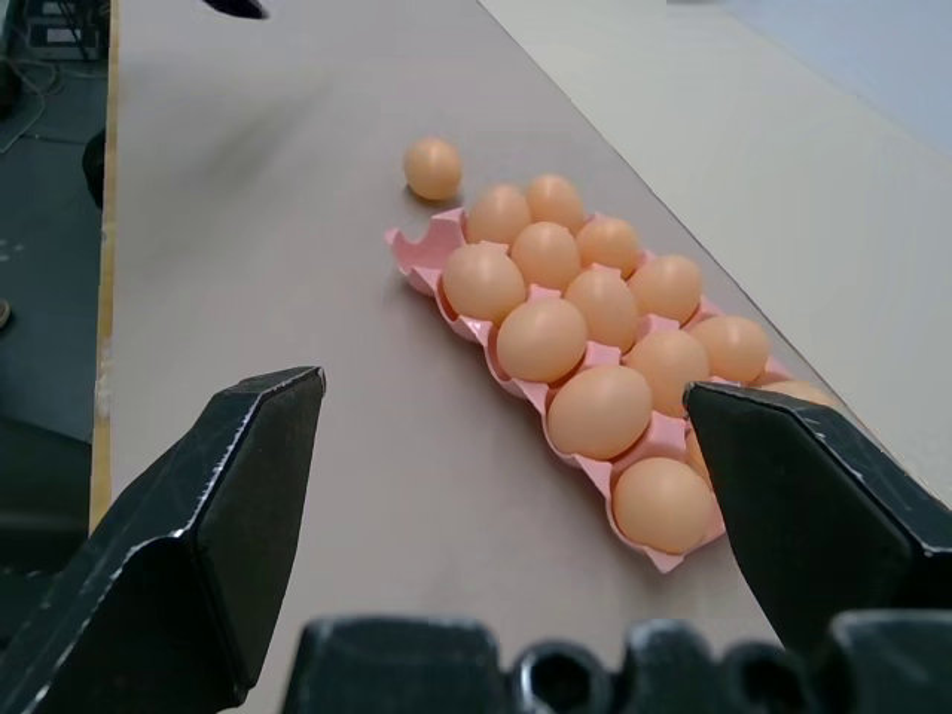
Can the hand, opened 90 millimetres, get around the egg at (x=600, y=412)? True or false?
true
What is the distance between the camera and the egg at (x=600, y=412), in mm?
249 millimetres
